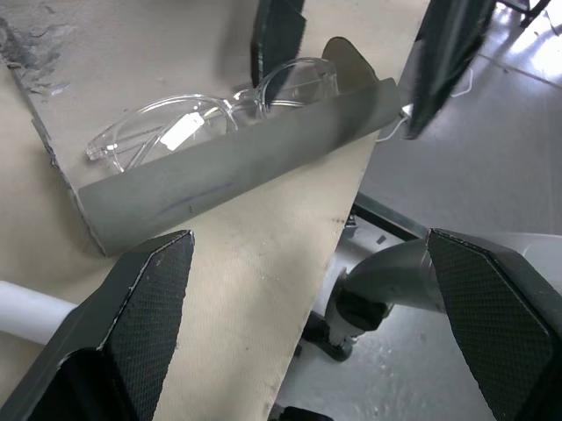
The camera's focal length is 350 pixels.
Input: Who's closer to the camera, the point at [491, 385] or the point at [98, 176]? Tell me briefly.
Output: Pretty sure it's the point at [491, 385].
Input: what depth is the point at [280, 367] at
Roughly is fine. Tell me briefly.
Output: It's 12 cm away.
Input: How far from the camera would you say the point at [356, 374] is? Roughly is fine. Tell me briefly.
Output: It's about 86 cm away.
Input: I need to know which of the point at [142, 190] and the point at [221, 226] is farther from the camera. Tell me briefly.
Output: The point at [221, 226] sits farther back.
